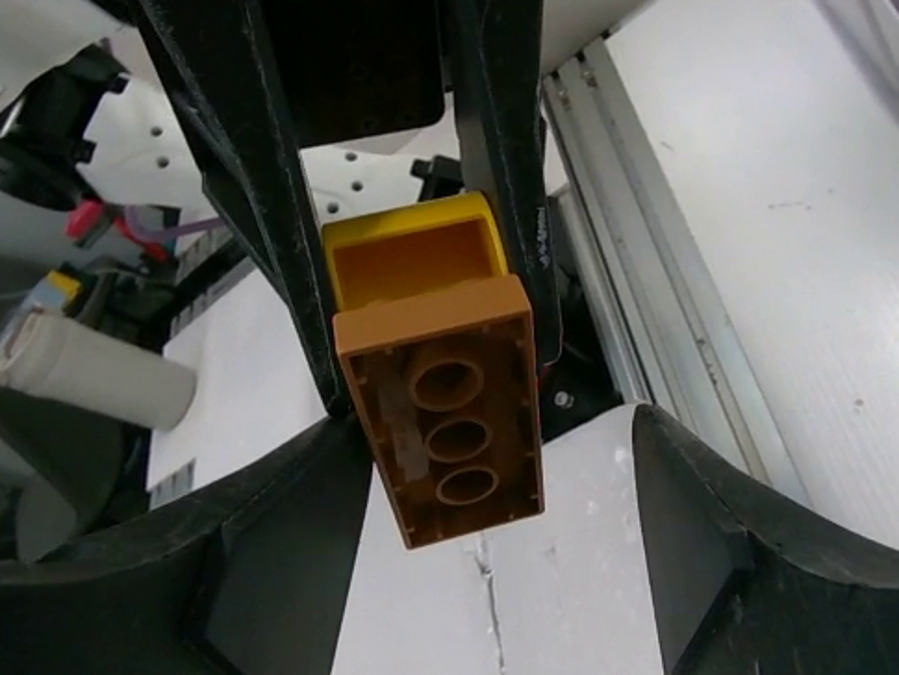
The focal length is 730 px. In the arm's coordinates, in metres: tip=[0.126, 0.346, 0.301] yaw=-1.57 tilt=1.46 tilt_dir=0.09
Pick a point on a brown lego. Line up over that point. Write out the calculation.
Brown lego: pixel (436, 364)
Where the gripper would land: (500, 420)
Gap right in the image ≈ 0.012 m, after correcting for the viewing angle (in raw pixels, the point is left of the landing spot)
Gap up in the image ≈ -0.005 m, after correcting for the viewing angle (in raw pixels, the point is above the landing spot)
Image right, in the arm's axes = (cos(yaw), sin(yaw)) = (cos(-1.57), sin(-1.57)) = (0.001, -1.000)
Image up, in the arm's axes = (-sin(yaw), cos(yaw)) = (1.000, 0.001)
Move = gap right × image right + gap up × image up = 0.012 × (0.001, -1.000) + (-0.005) × (1.000, 0.001) = (-0.005, -0.012) m
Goal = tip + move = (0.126, 0.346) + (-0.005, -0.012) = (0.121, 0.334) m
Length of the move = √((-0.005)² + (-0.012)²) = 0.013 m
Lined up before the move (within 0.02 m)? 0.013 < 0.02, so yes
